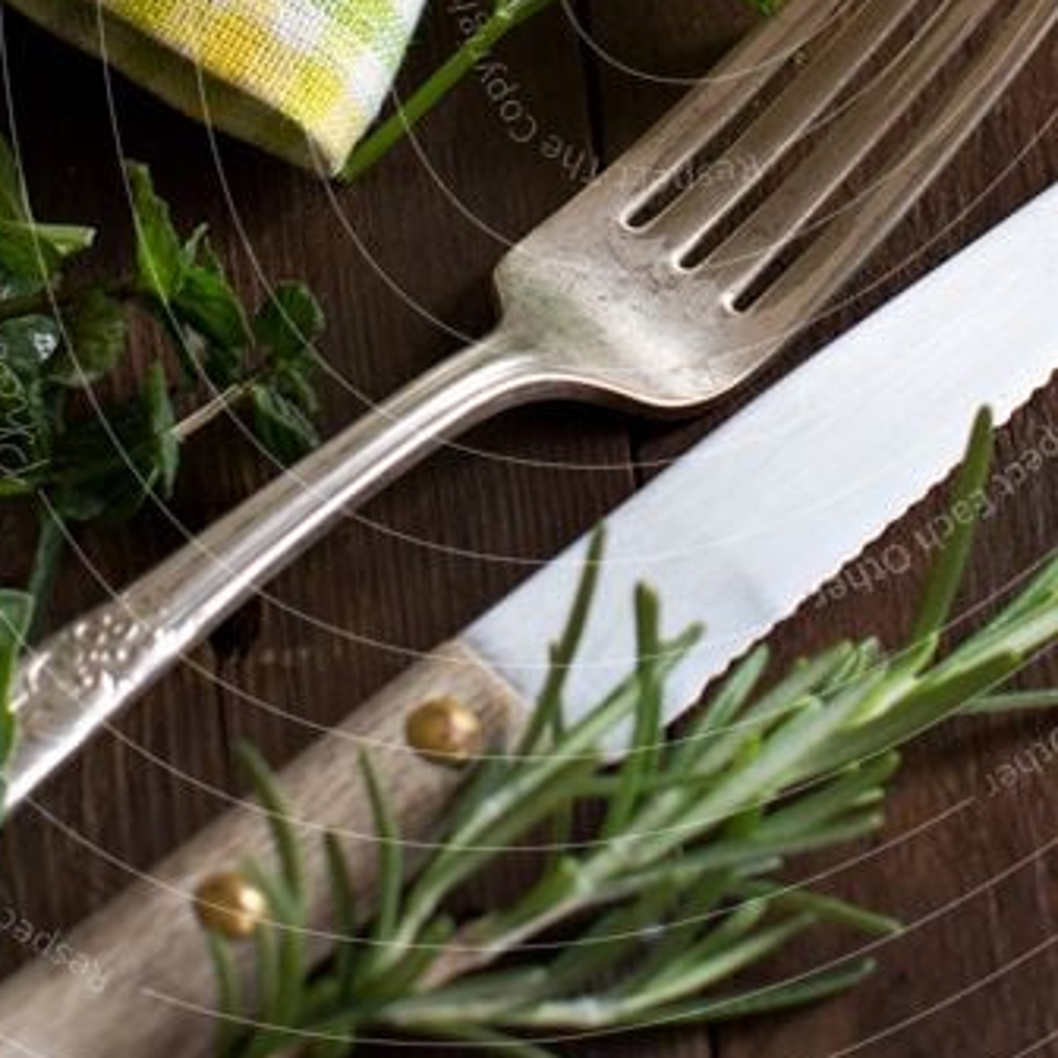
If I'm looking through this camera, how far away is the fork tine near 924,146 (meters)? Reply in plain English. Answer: 0.474m, roughly.
